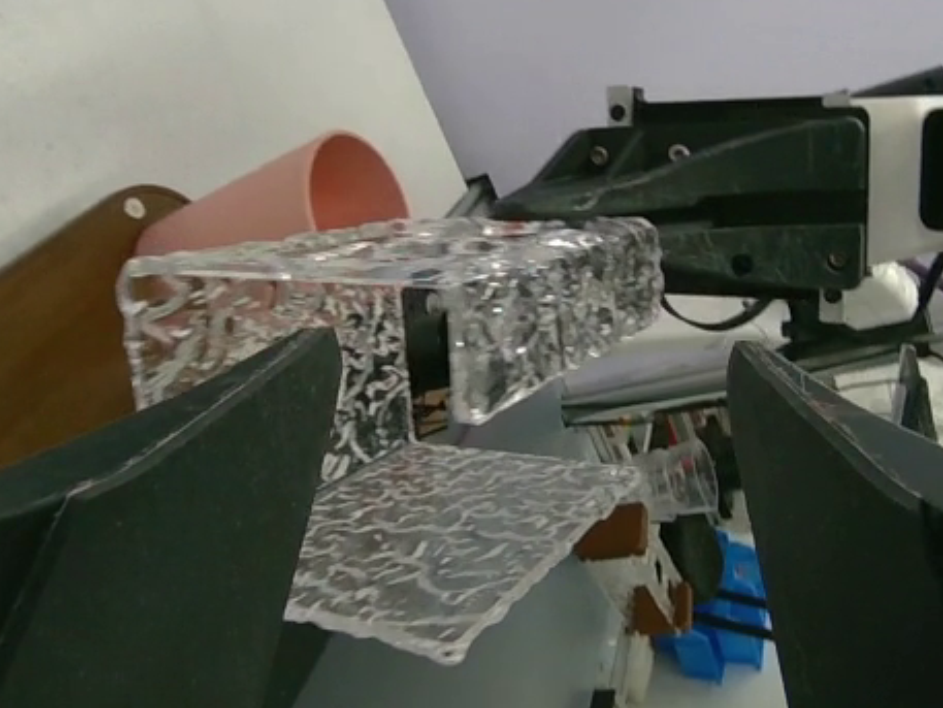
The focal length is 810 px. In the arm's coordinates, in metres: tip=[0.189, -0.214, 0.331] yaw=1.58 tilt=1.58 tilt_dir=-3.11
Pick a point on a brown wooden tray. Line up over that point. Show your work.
Brown wooden tray: at (13, 372)
Where the gripper would land: (467, 368)
Offset right in the picture ≈ 0.058 m, after correcting for the viewing angle (in raw pixels, the point is left of the landing spot)
Offset up in the picture ≈ 0.104 m
Picture right, in the arm's axes = (cos(yaw), sin(yaw)) = (cos(1.58), sin(1.58)) = (-0.009, 1.000)
Picture up, in the arm's axes = (-sin(yaw), cos(yaw)) = (-1.000, -0.009)
Move = offset right × picture right + offset up × picture up = 0.058 × (-0.009, 1.000) + 0.104 × (-1.000, -0.009) = (-0.105, 0.057) m
Goal = tip + move = (0.189, -0.214) + (-0.105, 0.057) = (0.084, -0.157) m
Length of the move = √((-0.105)² + 0.057²) = 0.119 m
Lined up before the move (within 0.02 m)? 0.119 ≥ 0.02, so no
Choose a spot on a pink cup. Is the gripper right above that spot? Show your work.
Pink cup: at (335, 182)
Where the gripper would land: (467, 368)
Offset right in the picture ≈ 0.113 m, after correcting for the viewing angle (in raw pixels, the point is left of the landing spot)
Offset up in the picture ≈ 0.231 m
Picture right, in the arm's axes = (cos(yaw), sin(yaw)) = (cos(1.58), sin(1.58)) = (-0.009, 1.000)
Picture up, in the arm's axes = (-sin(yaw), cos(yaw)) = (-1.000, -0.009)
Move = offset right × picture right + offset up × picture up = 0.113 × (-0.009, 1.000) + 0.231 × (-1.000, -0.009) = (-0.232, 0.111) m
Goal = tip + move = (0.189, -0.214) + (-0.232, 0.111) = (-0.043, -0.103) m
Length of the move = √((-0.232)² + 0.111²) = 0.257 m
Lined up (within 0.02 m)? 0.257 ≥ 0.02, so no
